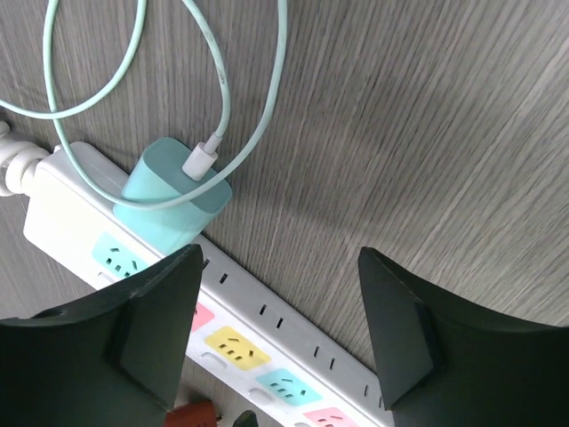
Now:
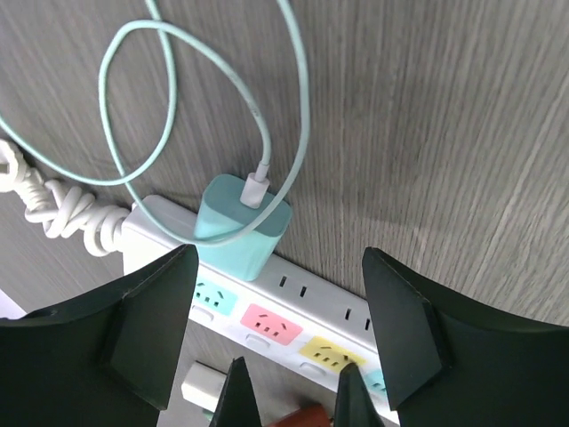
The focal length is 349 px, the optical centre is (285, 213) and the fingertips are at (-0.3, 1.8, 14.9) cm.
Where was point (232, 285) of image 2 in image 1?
[150, 256]
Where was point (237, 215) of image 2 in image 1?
[175, 182]
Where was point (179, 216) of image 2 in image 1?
[107, 171]
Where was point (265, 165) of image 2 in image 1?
[218, 138]
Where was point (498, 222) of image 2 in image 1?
[420, 246]
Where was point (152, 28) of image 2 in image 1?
out of view
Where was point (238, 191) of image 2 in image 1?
[182, 158]
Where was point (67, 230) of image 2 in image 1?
out of view
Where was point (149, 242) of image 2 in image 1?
[69, 192]
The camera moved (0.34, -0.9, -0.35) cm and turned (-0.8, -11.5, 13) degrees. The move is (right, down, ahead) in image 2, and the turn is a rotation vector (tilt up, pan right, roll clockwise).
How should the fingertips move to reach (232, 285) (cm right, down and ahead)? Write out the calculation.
Match in image 1: (150, 256)
Lens distortion: small
With the camera's turn undone = (150, 256) rotated by (0.8, 11.5, -13) degrees = (237, 269)
Disparity in y = 269 - 285 = -16 px
Pixels from centre = 269 - 213 = 56 px
Depth = (focal length × move down - pixels from centre × move ahead) / disparity = (349 × (-0.9) - 56 × (-0.35)) / (-16) = (-314.1 - (-19.6)) / (-16) = -294.5 / (-16) = 18.4 cm
Right of the camera = (x - centre x) × depth / focal length = (232 - 285) × 18.4 / 349 = -2.8 cm
Down from the camera = (y - centre y) × depth / focal length = (285 - 213) × 18.4 / 349 = 3.8 cm
From the fingertips = (right, down, depth) - fingertips = (-2.8, 3.8, 18.4) - (-0.3, 1.8, 14.9) = (-2.5, 2.0, 3.5) cm
Between the fingers? no
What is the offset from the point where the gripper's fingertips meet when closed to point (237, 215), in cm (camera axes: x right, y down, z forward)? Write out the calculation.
Match in image 1: (175, 182)
Lens distortion: small
With the camera's turn undone = (175, 182) rotated by (0.8, 11.5, -13) degrees = (243, 195)
Disparity in y = 195 - 215 = -20 px
Pixels from centre = 195 - 213 = -18 px
Depth = (focal length × move down - pixels from centre × move ahead) / disparity = (349 × (-0.9) - (-18) × (-0.35)) / (-20) = (-314.1 - 6.3) / (-20) = -320.4 / (-20) = 16.0 cm
Right of the camera = (x - centre x) × depth / focal length = (237 - 285) × 16.0 / 349 = -2.2 cm
Down from the camera = (y - centre y) × depth / focal length = (215 - 213) × 16.0 / 349 = 0.1 cm
From the fingertips = (right, down, depth) - fingertips = (-2.2, 0.1, 16.0) - (-0.3, 1.8, 14.9) = (-1.9, -1.7, 1.1) cm
Between the fingers? no
